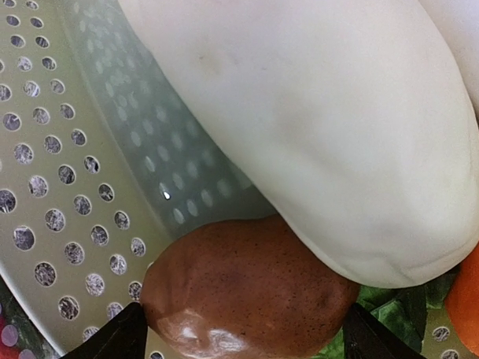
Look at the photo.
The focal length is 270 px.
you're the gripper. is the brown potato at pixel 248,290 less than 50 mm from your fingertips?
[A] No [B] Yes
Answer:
B
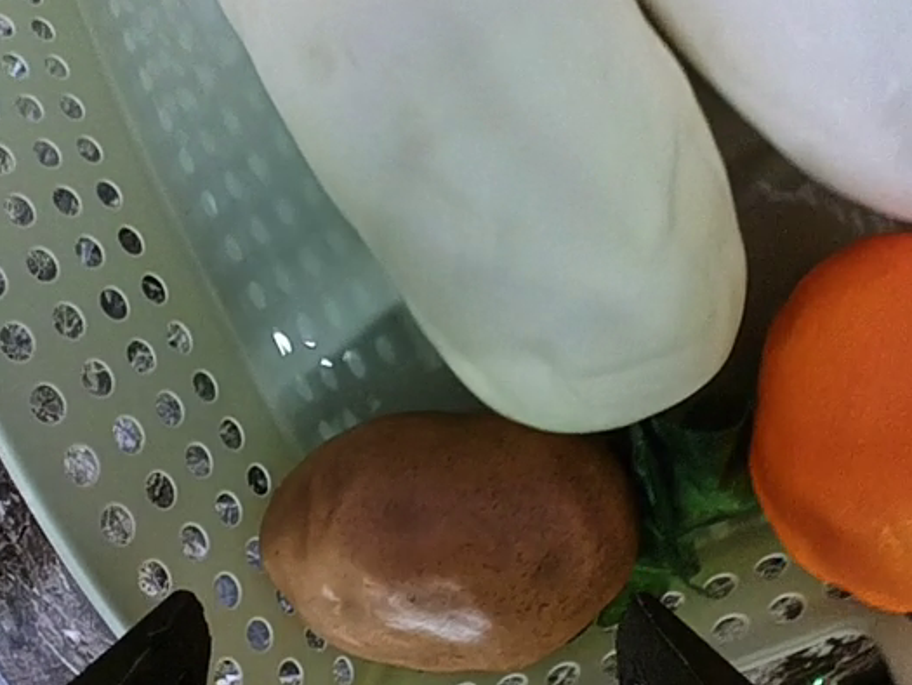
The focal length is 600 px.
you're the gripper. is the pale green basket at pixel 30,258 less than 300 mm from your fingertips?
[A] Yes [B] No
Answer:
A
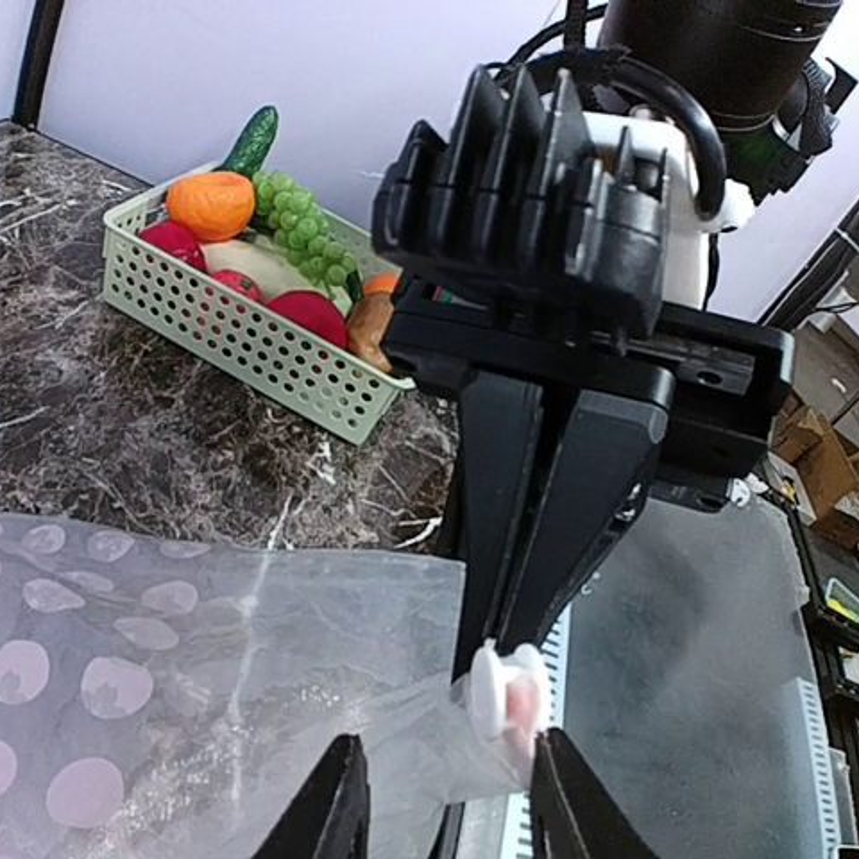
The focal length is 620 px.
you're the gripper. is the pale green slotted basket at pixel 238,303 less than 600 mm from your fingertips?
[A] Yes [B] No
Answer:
A
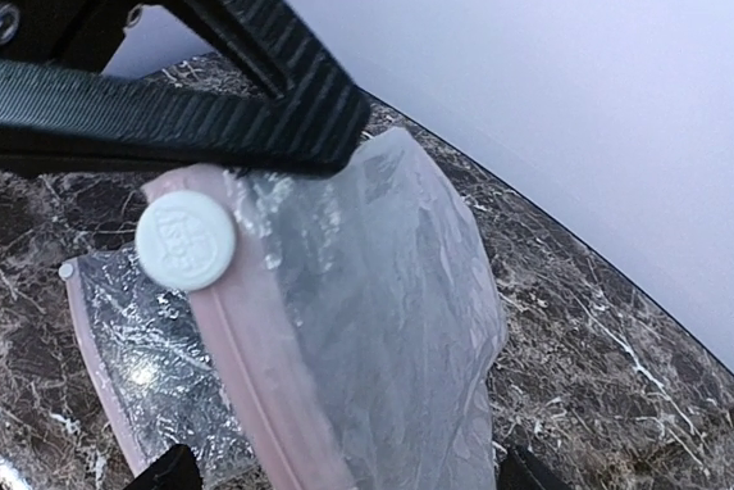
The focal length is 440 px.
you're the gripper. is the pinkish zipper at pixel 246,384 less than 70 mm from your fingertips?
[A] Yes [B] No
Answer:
A
